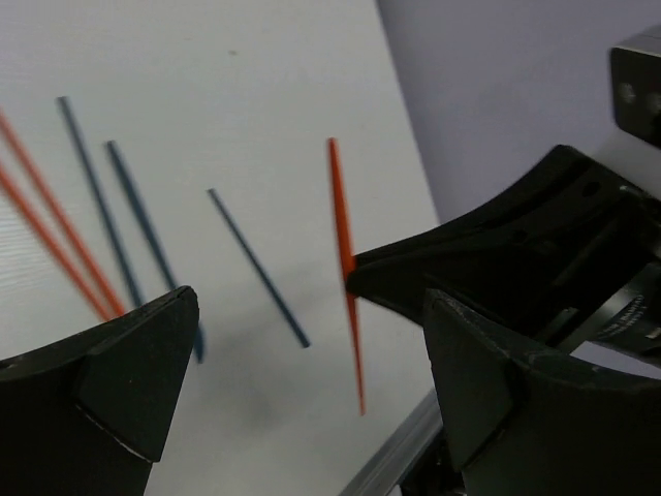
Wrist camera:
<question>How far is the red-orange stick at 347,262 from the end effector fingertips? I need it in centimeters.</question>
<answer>5.3 cm</answer>
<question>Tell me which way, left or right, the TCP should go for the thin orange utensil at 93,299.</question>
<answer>left</answer>
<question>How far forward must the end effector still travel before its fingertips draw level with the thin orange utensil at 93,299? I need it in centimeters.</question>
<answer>7.0 cm</answer>
